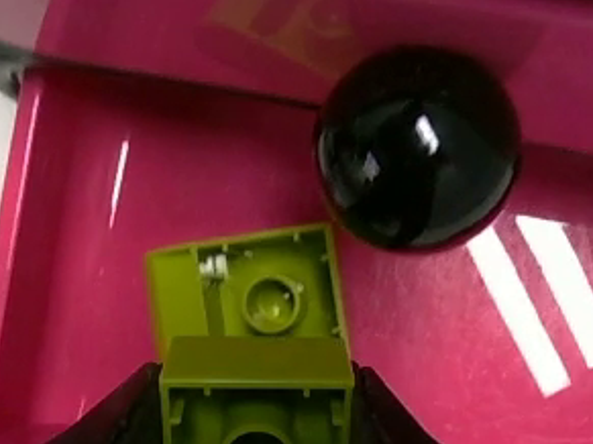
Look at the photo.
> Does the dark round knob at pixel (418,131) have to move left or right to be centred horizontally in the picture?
left
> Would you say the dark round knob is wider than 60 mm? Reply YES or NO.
NO
